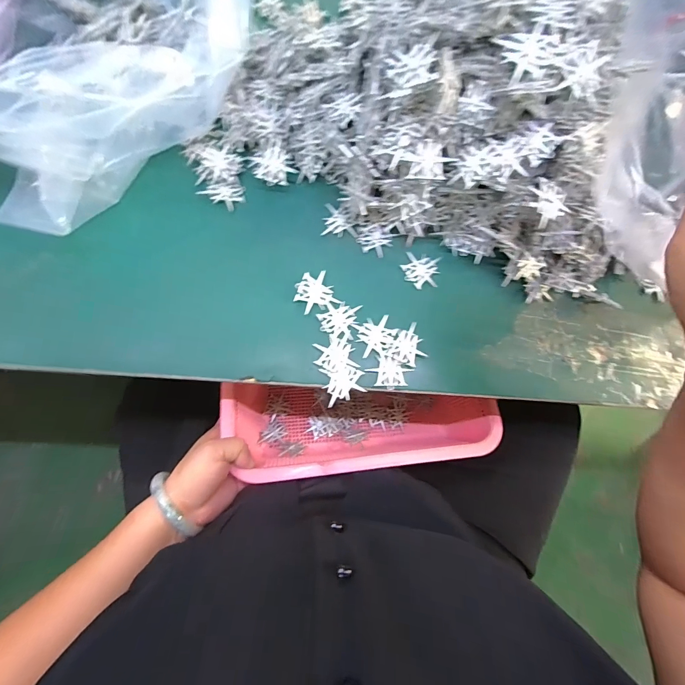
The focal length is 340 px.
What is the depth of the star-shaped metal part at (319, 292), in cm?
31.0
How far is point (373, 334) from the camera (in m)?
0.305
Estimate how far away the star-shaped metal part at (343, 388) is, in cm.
29.7
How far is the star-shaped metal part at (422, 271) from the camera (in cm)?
32.7
